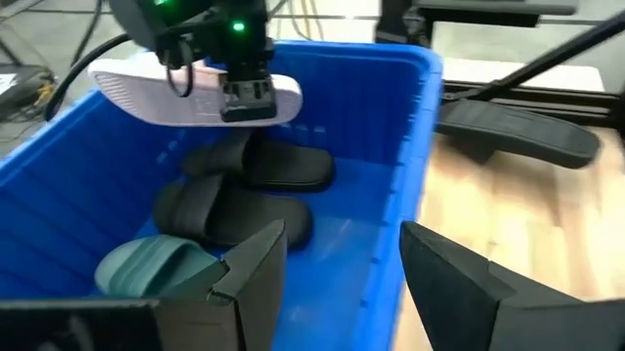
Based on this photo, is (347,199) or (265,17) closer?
(265,17)

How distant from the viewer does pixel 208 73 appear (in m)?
0.36

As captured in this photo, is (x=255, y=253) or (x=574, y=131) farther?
(x=574, y=131)

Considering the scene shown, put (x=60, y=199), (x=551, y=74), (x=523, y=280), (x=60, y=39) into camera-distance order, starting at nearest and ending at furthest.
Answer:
(x=523, y=280)
(x=60, y=199)
(x=551, y=74)
(x=60, y=39)

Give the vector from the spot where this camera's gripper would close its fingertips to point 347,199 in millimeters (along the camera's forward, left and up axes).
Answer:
(384, -40, -14)

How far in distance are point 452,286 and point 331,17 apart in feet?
9.91

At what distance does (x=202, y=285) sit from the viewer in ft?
0.20

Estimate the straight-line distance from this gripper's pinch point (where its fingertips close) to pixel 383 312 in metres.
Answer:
0.11

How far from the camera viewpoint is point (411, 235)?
94 millimetres

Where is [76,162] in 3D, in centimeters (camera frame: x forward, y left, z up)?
(40.6, 30.9, 2.1)

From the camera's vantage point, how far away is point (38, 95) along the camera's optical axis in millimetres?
2428

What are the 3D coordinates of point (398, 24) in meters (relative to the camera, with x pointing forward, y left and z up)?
(0.507, -0.135, 0.248)

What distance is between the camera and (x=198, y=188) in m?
0.47

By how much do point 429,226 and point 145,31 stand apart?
0.41 metres

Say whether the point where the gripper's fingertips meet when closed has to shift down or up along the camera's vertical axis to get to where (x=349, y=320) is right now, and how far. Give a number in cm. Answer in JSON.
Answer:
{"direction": "down", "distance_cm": 15.2}

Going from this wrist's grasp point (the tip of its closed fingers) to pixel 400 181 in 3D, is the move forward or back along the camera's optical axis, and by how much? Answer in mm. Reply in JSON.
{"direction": "forward", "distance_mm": 157}

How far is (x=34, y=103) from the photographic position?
93.47 inches

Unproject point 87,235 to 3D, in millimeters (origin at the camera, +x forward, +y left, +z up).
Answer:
(433, 315, -79)

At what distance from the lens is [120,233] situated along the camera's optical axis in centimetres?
48.2

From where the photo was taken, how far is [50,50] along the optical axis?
295.5 centimetres

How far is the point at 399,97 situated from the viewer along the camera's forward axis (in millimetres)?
432

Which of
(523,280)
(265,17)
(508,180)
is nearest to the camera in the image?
(523,280)

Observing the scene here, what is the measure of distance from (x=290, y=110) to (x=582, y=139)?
0.41 m

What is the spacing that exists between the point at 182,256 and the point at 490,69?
0.67 meters

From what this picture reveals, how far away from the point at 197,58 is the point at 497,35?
97.37 inches

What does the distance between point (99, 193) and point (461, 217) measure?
0.52 metres

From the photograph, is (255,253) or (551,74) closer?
(255,253)
